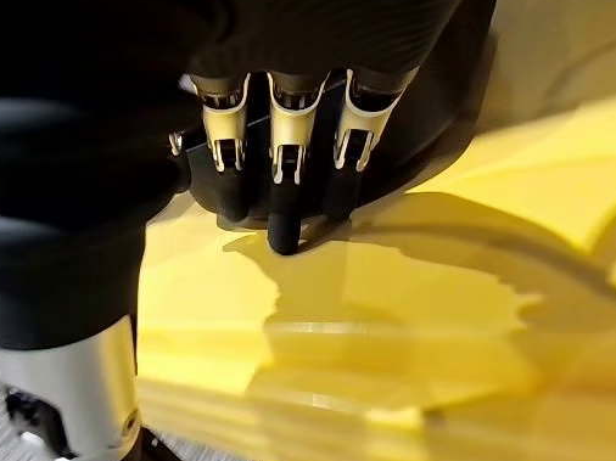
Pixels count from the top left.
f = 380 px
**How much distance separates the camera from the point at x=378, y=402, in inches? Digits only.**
4.3

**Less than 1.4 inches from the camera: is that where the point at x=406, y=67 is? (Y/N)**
N

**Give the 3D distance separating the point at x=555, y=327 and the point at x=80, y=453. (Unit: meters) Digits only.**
0.115

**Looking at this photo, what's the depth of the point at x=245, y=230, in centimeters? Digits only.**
21.3

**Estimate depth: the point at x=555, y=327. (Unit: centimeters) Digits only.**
10.0

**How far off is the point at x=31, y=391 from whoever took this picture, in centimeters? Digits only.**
6.5

